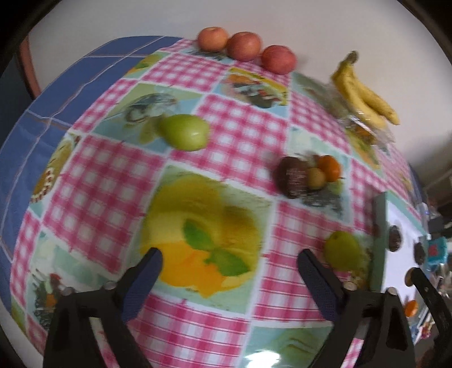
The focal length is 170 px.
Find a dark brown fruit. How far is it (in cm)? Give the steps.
Pixel: (289, 175)
Edges: (289, 198), (291, 156)
Apparent size = sqrt((291 - 289)^2 + (198 - 156)^2) = 42 px
Actual size: about 4.2 cm
Depth = focal length * actual size / apparent size = 170 * 4.2 / 42 = 17.0 cm
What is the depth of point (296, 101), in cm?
24.7
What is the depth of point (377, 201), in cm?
19.6
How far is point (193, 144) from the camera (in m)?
0.152
